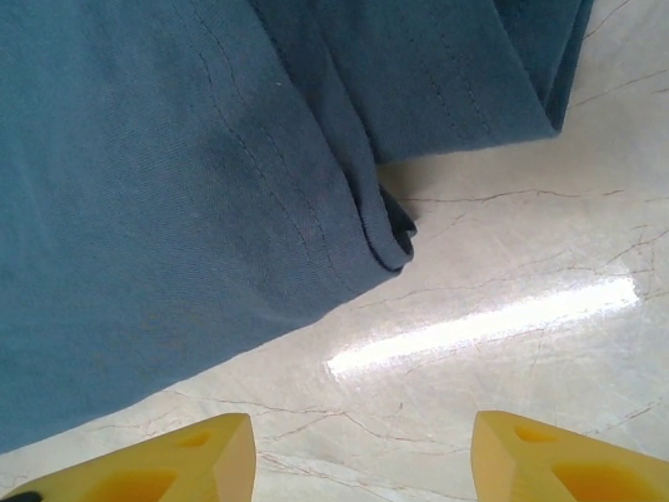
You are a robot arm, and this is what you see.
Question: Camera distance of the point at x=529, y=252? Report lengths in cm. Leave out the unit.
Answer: 13.5

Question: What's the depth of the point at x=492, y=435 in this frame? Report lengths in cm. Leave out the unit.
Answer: 7.9

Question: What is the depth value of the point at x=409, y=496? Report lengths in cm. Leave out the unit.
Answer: 18.9

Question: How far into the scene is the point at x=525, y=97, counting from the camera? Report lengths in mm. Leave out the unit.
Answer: 108

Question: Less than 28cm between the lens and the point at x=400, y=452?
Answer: Yes

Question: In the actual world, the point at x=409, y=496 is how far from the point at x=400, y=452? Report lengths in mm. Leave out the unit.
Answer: 22

